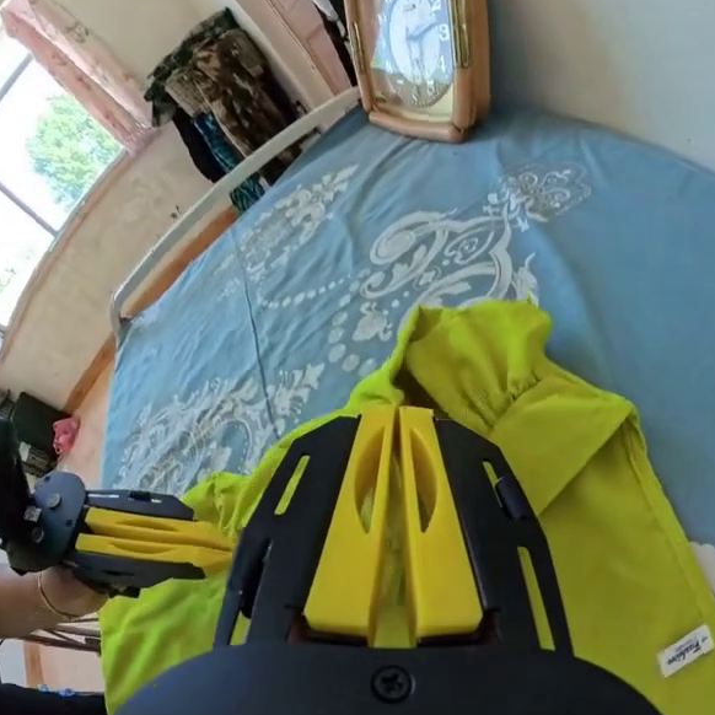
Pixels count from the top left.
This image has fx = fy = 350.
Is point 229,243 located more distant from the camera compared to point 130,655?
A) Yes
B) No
A)
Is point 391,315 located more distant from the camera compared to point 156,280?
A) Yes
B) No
B)
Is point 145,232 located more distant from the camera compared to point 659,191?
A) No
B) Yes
B)
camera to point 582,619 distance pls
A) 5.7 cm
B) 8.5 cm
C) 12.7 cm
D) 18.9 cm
C)
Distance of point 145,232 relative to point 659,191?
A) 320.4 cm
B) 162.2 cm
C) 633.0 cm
A)
